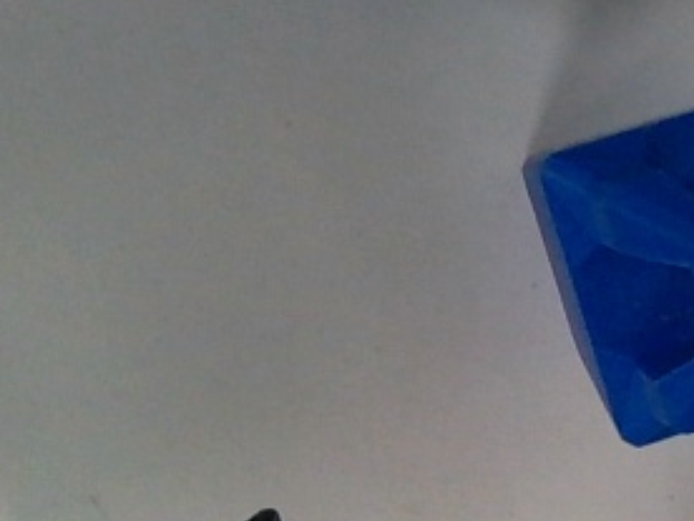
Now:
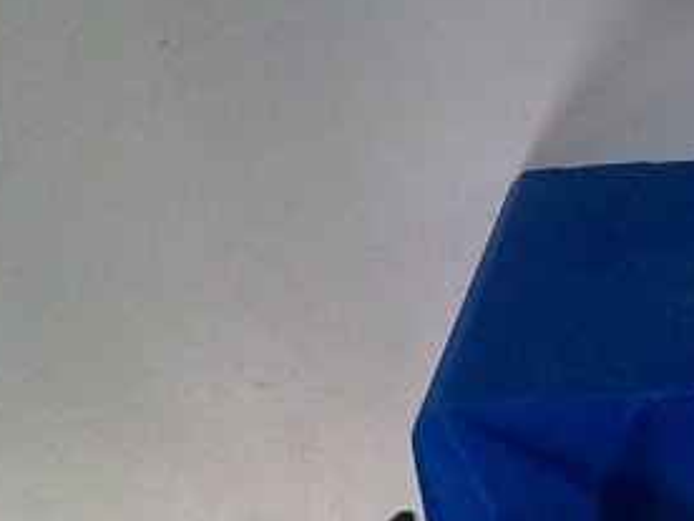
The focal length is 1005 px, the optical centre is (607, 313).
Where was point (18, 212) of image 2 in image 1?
[202, 260]
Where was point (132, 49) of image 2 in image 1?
[271, 131]
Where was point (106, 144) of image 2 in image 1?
[259, 199]
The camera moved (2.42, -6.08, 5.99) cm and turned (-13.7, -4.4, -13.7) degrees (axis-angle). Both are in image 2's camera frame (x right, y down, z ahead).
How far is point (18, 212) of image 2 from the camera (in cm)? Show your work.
In image 1: (202, 260)
Lens distortion: small
Corrected for the turn = (202, 260) rotated by (13.7, 4.4, 13.7) degrees = (324, -72)
Parallax in x = 324 - 18 = 306 px
Pixels from centre = 324 - 607 = -283 px
Depth = (focal length * move right - pixels from centre * move ahead) / parallax = (1005 * 2.42 - (-283) * 5.99) / 306 = (2432.1 - (-1695.17)) / 306 = 4127.27 / 306 = 13.5 cm
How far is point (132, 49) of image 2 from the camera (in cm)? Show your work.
In image 1: (271, 131)
Lens distortion: small
Corrected for the turn = (271, 131) rotated by (13.7, 4.4, 13.7) degrees = (415, -197)
Parallax in x = 415 - 132 = 283 px
Pixels from centre = 415 - 607 = -192 px
Depth = (focal length * move right - pixels from centre * move ahead) / parallax = (1005 * 2.42 - (-192) * 5.99) / 283 = (2432.1 - (-1150.08)) / 283 = 3582.18 / 283 = 12.7 cm
